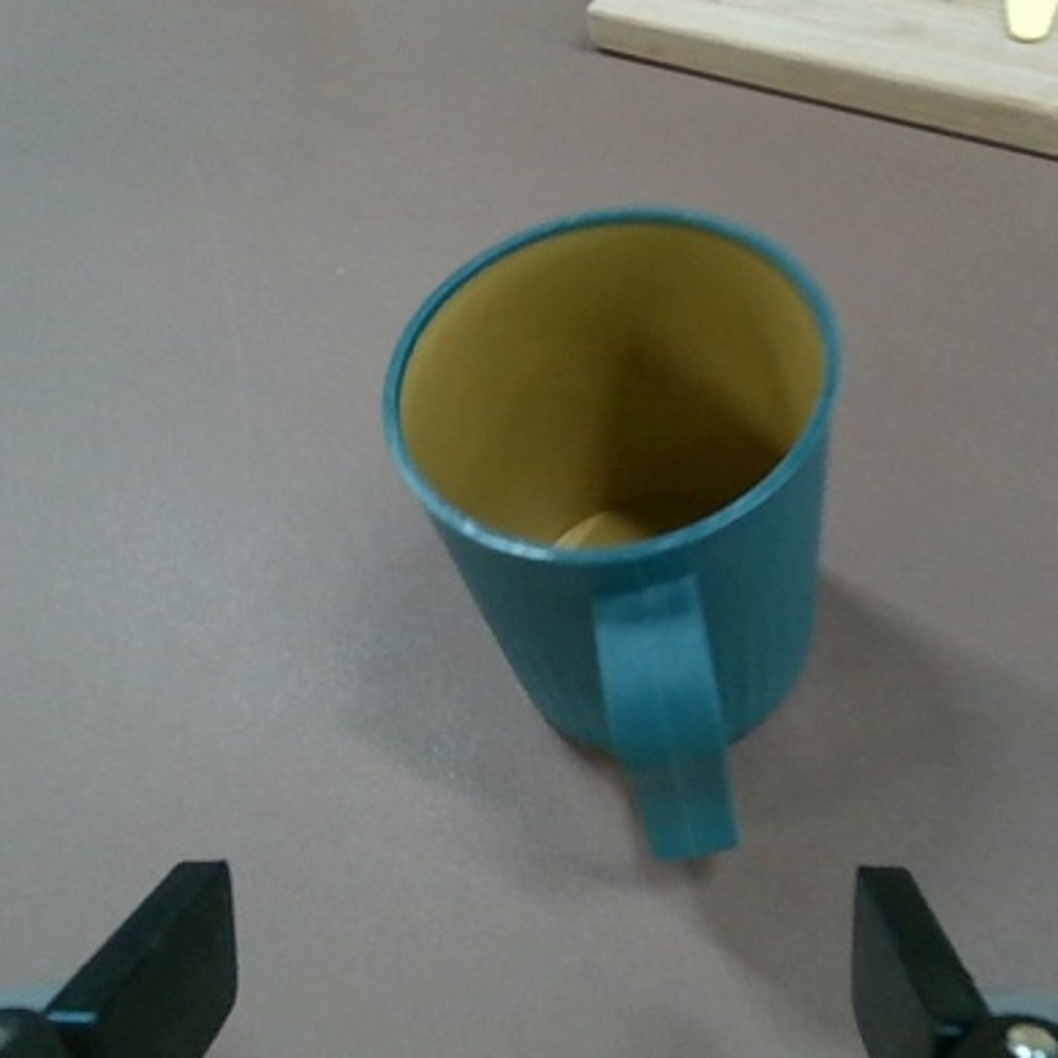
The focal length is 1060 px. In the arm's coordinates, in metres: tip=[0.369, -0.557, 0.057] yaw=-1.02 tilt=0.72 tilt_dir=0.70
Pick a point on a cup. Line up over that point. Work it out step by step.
Cup: pixel (613, 477)
Going straight down, the gripper lands at: (605, 1012)
Error right in the picture ≈ 0.007 m
Error up in the picture ≈ 0.121 m
Picture right, in the arm's axes = (cos(yaw), sin(yaw)) = (cos(-1.02), sin(-1.02)) = (0.523, -0.852)
Picture up, in the arm's axes = (-sin(yaw), cos(yaw)) = (0.852, 0.523)
Move = error right · picture right + error up · picture up = 0.007 · (0.523, -0.852) + 0.121 · (0.852, 0.523) = (0.107, 0.057) m
New position = tip + move = (0.369, -0.557) + (0.107, 0.057) = (0.476, -0.500) m
Length of the move = √(0.107² + 0.057²) = 0.121 m
Already lined up (within 0.02 m)? 0.121 ≥ 0.02, so no
